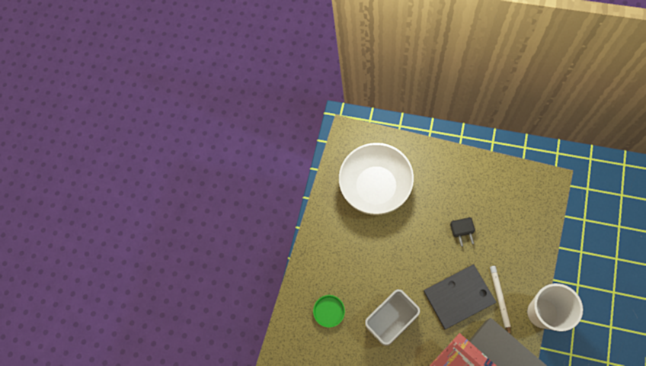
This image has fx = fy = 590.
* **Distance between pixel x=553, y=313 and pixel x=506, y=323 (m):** 0.080
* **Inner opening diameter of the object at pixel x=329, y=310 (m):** 0.050
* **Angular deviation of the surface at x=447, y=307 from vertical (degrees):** 90
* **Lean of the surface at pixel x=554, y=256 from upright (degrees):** 89
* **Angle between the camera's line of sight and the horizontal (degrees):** 71
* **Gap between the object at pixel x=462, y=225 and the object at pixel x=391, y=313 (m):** 0.131
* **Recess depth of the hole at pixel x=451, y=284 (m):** 0.005
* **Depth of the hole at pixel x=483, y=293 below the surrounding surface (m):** 0.009
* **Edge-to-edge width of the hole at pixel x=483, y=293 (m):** 0.013
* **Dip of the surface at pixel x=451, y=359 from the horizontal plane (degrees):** 42
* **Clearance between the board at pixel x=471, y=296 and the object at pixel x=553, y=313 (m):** 0.051
